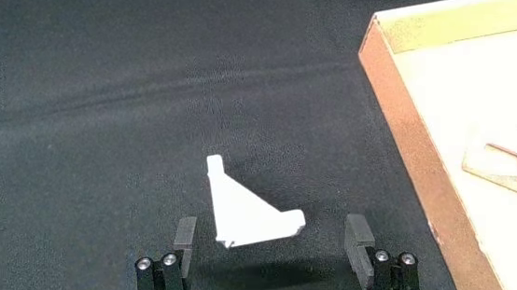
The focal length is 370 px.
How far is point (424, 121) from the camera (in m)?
0.182
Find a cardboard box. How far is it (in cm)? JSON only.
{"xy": [454, 66], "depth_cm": 24.2}
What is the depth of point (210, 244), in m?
0.192
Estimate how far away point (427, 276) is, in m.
0.183
